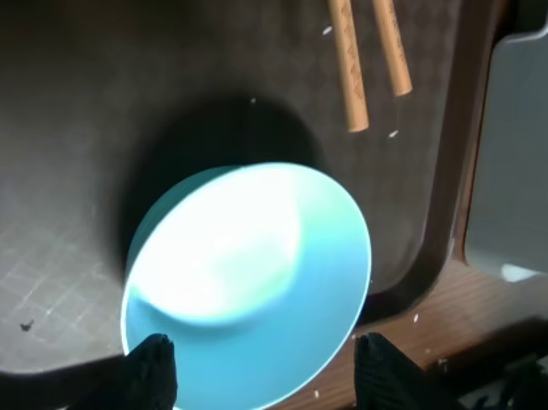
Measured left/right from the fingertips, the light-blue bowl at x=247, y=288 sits 7 mm left.
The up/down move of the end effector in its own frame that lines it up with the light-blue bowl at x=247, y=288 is 75 mm down.
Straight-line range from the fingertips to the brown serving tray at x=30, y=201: 129 mm.
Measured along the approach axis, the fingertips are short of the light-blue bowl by 122 mm.
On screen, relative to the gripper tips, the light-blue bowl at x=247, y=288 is higher.
